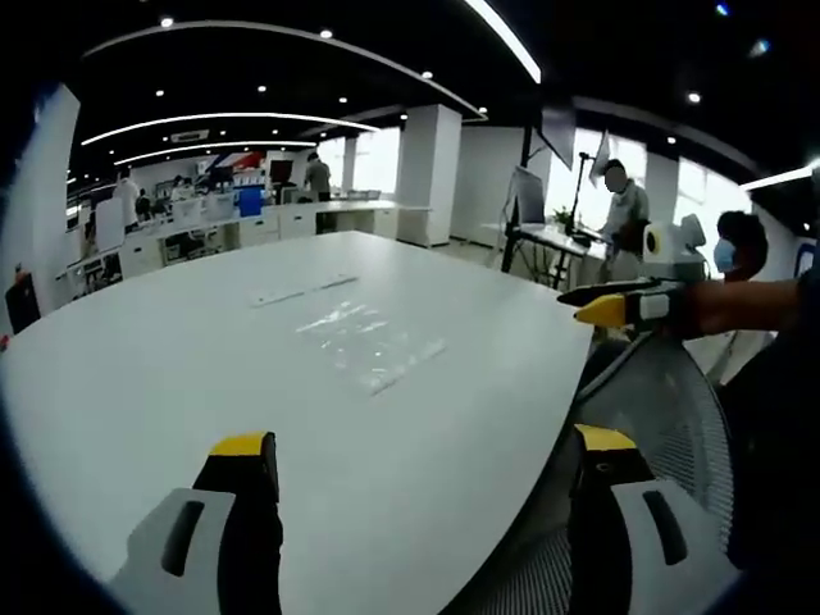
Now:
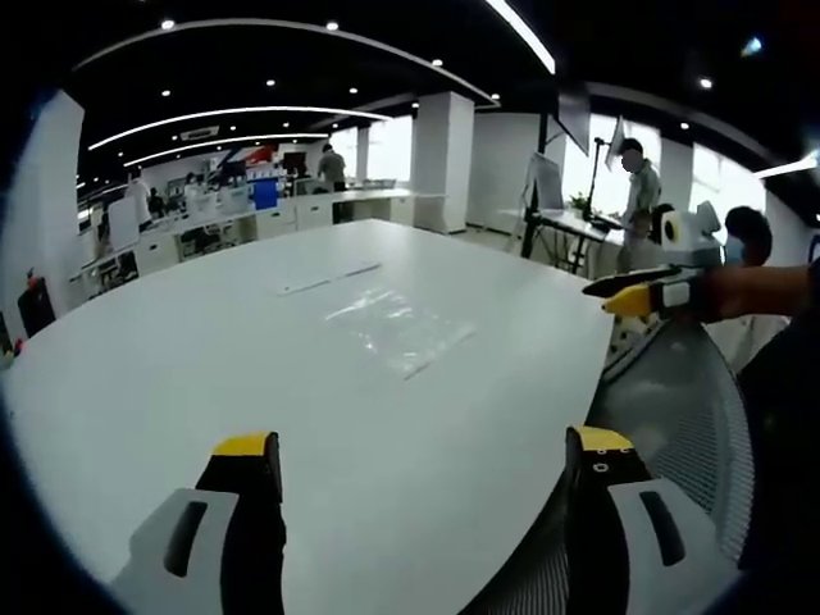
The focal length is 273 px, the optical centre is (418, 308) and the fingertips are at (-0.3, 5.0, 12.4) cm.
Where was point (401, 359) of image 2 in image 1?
[370, 374]
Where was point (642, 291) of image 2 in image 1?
[617, 301]
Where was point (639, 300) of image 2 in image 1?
[615, 310]
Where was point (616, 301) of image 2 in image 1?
[589, 310]
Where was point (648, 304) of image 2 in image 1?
[624, 315]
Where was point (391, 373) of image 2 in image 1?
[362, 387]
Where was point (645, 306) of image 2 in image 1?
[620, 317]
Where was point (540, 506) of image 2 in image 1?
[515, 514]
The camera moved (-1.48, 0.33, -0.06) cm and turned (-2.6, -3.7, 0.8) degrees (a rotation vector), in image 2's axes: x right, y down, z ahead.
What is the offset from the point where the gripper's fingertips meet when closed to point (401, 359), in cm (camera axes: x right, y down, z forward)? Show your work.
Match in image 1: (370, 374)
Lens distortion: too large to triangulate
Depth ≈ 37.3 cm
Right of the camera = (x - centre x) × depth / focal length = (401 - 418) × 37.3 / 273 = -2.3 cm
Down from the camera = (y - centre y) × depth / focal length = (359 - 308) × 37.3 / 273 = 7.0 cm
Offset = (right, down, depth) - fingertips = (-2.3, 7.0, 37.3) - (-0.3, 5.0, 12.4) = (-2.0, 2.0, 24.9) cm
Between the fingers? no
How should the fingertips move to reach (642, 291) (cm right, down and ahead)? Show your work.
Match in image 1: (617, 301)
Lens distortion: too large to triangulate
Depth ≈ 18.7 cm
Right of the camera ≈ 20.7 cm
Down from the camera ≈ -1.6 cm
Offset = (right, down, depth) - fingertips = (20.7, -1.6, 18.7) - (-0.3, 5.0, 12.4) = (21.0, -6.6, 6.3) cm
Between the fingers? no
